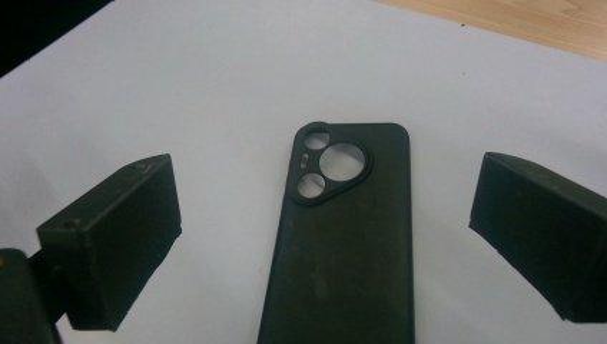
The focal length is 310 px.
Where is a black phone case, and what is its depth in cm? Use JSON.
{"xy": [340, 293], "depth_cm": 16.1}
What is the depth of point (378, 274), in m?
0.16
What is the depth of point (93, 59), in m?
0.35
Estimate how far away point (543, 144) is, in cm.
19.1
